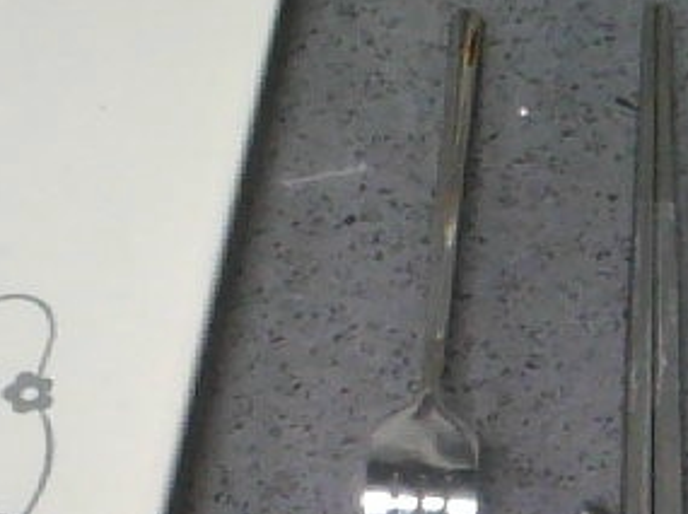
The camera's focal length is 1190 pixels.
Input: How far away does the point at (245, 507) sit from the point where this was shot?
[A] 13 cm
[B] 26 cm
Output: B
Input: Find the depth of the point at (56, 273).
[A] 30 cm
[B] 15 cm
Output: A
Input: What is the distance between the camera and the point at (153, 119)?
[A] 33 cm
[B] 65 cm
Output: A
